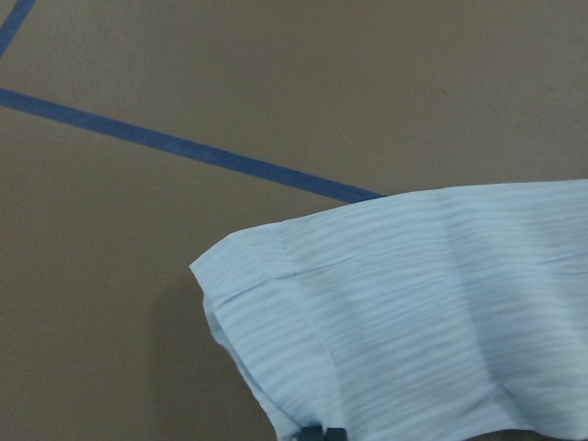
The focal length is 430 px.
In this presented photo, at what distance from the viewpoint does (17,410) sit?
19.1 centimetres

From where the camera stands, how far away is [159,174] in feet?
0.75

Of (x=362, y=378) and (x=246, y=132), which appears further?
(x=246, y=132)

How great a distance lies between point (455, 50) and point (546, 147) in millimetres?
81

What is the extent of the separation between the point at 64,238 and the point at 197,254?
68 millimetres

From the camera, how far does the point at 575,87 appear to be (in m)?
0.26

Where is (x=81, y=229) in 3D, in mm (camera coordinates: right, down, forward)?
(-109, 3, 218)

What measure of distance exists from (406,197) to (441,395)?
9.8 cm

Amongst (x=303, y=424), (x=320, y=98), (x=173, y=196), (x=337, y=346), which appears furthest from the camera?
(x=320, y=98)

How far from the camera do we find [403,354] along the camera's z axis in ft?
0.65

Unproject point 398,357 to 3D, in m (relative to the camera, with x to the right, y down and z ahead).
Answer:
(0.048, 0.063, 0.199)

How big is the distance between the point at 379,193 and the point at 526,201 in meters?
0.08

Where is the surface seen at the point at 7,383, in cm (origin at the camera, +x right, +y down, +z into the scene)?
(-13.1, 7.3, 19.4)

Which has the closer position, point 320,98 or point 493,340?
point 493,340

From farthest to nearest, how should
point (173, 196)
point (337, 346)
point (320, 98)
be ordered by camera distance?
1. point (320, 98)
2. point (173, 196)
3. point (337, 346)

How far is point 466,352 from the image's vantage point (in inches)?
7.89

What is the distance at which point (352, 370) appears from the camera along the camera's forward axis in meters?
0.20

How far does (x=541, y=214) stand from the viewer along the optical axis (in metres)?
0.23

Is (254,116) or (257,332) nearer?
(257,332)

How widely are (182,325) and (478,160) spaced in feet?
0.60

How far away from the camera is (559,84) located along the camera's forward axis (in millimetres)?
263

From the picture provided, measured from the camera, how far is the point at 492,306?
20.4 cm
